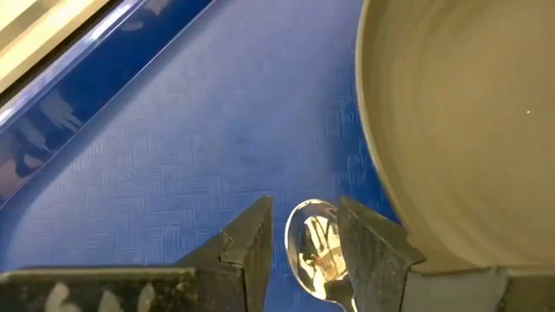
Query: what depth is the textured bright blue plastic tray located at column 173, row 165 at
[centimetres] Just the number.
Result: 15.9
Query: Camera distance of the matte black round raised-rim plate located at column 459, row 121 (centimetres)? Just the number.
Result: 15.3
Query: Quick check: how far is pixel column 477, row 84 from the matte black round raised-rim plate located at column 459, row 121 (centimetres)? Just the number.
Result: 2.6
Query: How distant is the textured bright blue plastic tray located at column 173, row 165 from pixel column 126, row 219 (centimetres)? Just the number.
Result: 3.9
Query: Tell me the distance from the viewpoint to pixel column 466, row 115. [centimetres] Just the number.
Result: 15.4
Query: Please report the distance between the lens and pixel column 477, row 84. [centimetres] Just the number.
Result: 15.8
